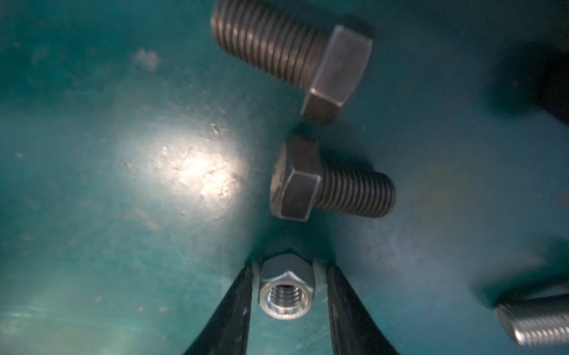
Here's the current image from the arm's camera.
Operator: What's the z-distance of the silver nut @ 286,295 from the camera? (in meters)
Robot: 0.091 m
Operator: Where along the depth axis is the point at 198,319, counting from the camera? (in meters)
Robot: 0.105 m
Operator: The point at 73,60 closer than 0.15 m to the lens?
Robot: yes
